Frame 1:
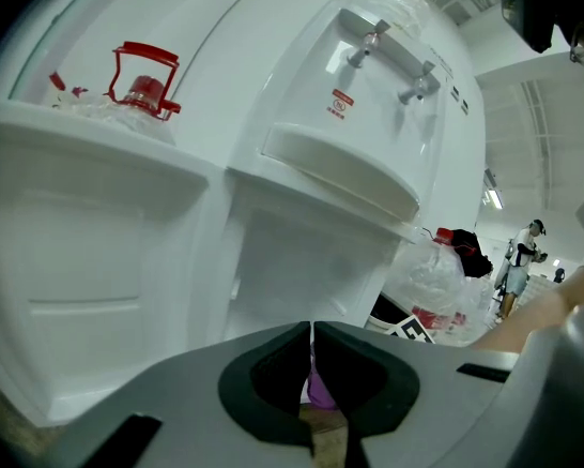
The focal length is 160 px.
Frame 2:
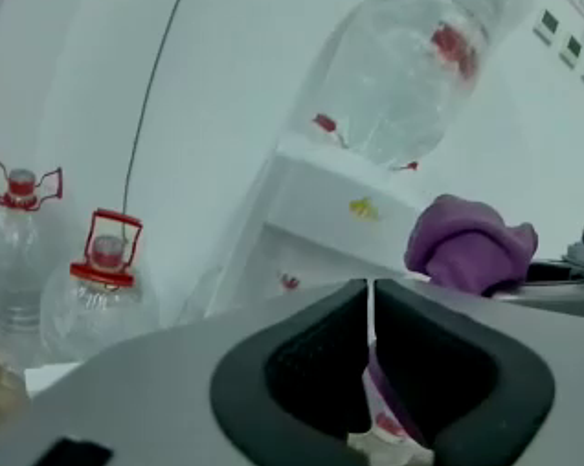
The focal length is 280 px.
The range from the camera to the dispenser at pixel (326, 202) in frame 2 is 37 cm.
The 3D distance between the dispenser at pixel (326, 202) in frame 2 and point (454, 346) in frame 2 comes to 31 cm.
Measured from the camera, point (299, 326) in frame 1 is 9 cm away.
